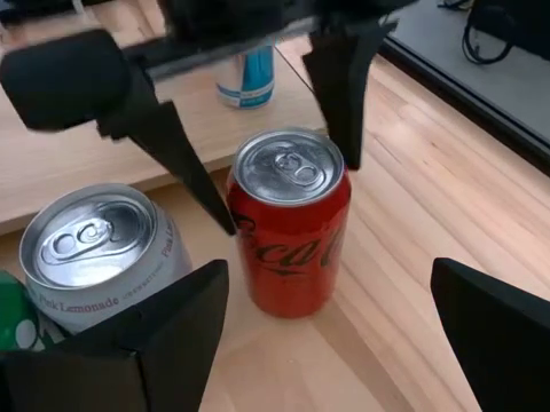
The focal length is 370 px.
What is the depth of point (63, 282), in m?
0.141
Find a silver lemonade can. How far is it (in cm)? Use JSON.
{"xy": [97, 258], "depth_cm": 14.8}
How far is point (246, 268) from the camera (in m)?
0.216
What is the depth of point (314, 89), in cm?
21.6
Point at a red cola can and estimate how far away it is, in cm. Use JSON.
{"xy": [289, 223], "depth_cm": 16.8}
